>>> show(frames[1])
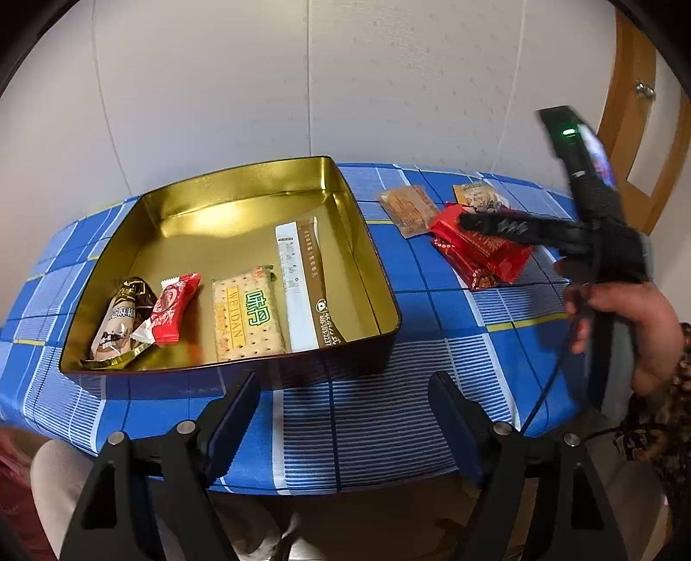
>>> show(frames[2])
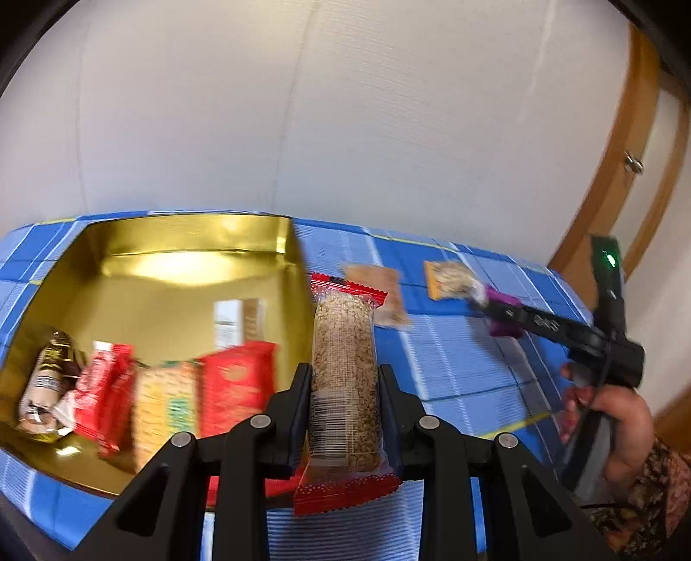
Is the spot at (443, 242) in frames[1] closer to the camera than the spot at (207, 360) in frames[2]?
No.
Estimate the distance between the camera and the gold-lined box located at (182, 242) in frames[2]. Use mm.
272 mm.
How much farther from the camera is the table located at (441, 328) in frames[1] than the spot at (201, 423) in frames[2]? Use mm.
76 mm.
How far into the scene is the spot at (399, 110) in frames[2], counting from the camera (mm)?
325 mm.
